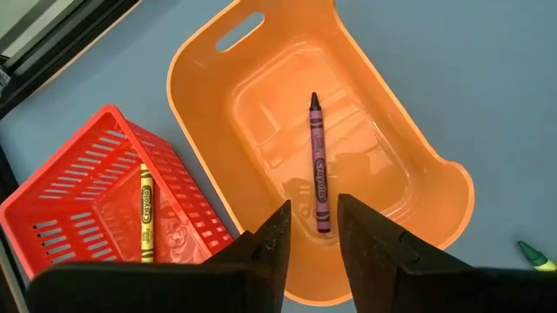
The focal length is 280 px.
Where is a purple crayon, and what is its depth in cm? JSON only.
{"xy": [316, 113], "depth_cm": 18.7}
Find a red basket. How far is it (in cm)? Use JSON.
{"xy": [70, 220], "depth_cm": 21.7}
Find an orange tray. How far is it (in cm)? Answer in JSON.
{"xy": [238, 89], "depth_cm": 20.5}
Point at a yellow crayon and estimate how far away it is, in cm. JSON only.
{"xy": [148, 238], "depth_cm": 21.6}
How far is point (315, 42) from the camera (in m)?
0.19
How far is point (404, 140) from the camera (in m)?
0.16
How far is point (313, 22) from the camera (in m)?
0.17
